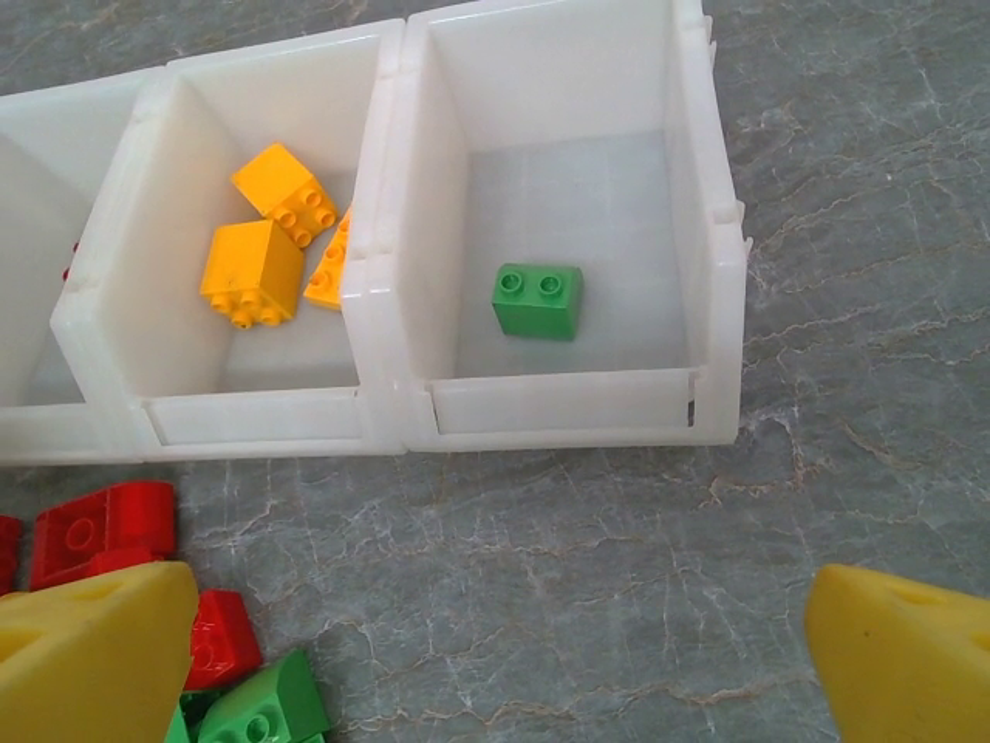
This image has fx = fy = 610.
If only the left half of the picture were kept, would the orange-yellow lego seen at x=286, y=194 be cropped out?
=> No.
Would pushing the studs-up green brick seen at x=534, y=297 to the right, as seen from the camera, move it toward the orange-yellow lego seen at x=286, y=194?
=> No.
Which way should the wrist shift in the image, left or right, to go from hovering above the studs-up green brick seen at x=534, y=297 to hovering above the orange-yellow brick seen at x=320, y=293?
=> Left.
